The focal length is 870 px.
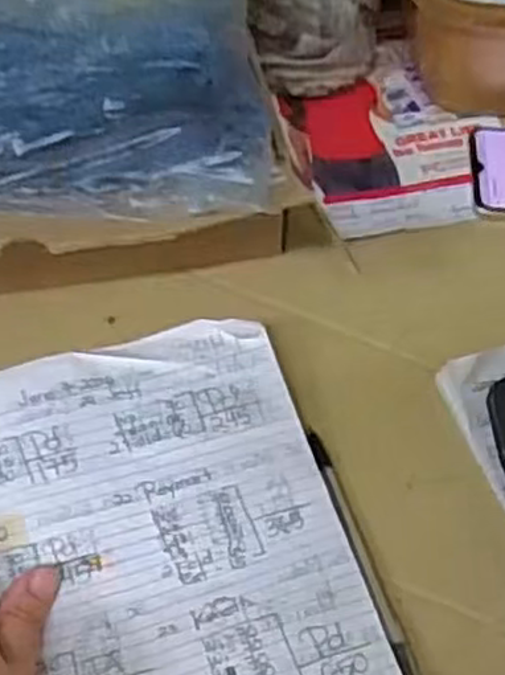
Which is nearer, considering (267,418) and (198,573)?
(198,573)

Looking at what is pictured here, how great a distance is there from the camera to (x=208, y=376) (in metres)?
0.459

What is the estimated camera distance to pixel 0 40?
416 mm

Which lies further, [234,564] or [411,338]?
[411,338]

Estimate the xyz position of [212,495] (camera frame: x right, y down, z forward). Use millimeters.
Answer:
(-20, 78, 425)

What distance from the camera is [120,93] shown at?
1.402ft

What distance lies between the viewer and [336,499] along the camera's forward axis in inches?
16.73

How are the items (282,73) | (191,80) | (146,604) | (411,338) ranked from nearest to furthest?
1. (146,604)
2. (191,80)
3. (411,338)
4. (282,73)

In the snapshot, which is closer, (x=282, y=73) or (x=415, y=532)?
(x=415, y=532)

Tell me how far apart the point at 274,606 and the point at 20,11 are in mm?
280

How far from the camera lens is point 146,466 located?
1.423 ft

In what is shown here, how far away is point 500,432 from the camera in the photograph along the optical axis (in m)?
0.420

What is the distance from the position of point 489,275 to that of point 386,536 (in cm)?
18.4

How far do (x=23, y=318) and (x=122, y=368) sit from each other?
67 mm

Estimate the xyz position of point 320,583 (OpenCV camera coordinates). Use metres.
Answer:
(0.031, 0.115, 0.396)

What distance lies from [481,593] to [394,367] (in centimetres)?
14.2

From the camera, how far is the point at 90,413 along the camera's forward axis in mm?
448

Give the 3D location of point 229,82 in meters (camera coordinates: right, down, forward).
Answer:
(-0.008, -0.116, 0.441)

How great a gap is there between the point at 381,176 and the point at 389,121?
0.162 feet

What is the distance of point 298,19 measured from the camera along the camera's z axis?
0.561 meters

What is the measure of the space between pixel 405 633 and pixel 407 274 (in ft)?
0.734

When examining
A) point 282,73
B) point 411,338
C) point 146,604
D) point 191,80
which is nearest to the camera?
point 146,604

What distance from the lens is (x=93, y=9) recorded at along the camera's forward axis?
0.425 meters
